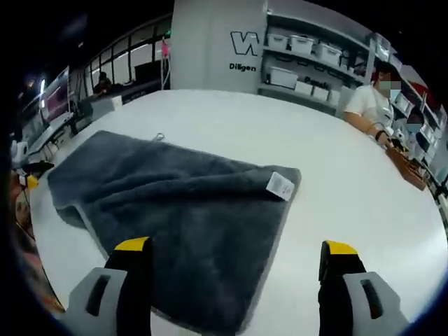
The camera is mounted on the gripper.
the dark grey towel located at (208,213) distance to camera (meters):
0.203
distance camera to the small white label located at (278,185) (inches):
9.0
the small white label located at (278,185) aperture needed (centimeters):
3.1
